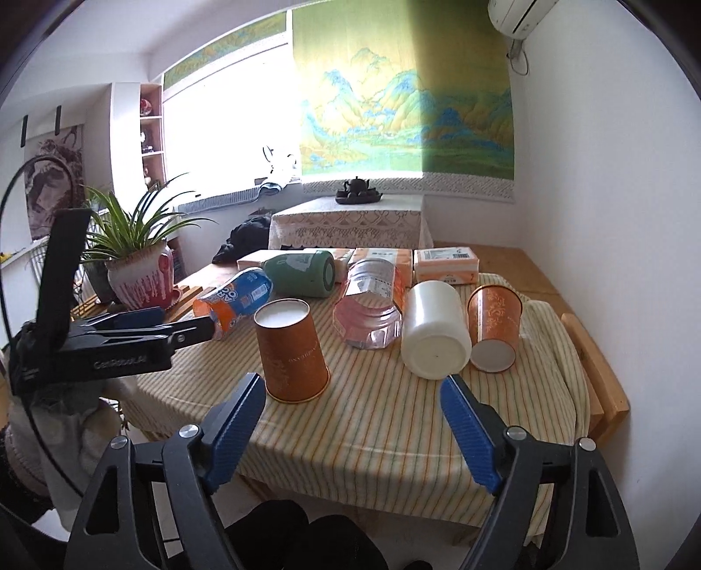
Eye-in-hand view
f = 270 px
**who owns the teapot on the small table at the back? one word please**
unknown

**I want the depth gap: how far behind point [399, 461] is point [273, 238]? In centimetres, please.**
Approx. 109.6 centimeters.

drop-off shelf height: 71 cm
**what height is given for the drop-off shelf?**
71 cm

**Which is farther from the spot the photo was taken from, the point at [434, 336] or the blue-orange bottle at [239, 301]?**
The blue-orange bottle.

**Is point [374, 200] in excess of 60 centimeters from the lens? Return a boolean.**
True

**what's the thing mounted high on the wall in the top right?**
it's a white air conditioner.

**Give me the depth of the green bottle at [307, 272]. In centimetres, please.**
Approx. 41.1 centimeters.

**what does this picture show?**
a gripper reaching toward a table with a striped cloth, with cups, bottles and small boxes on it, in a bright room with a potted plant and a landscape-patterned blind.

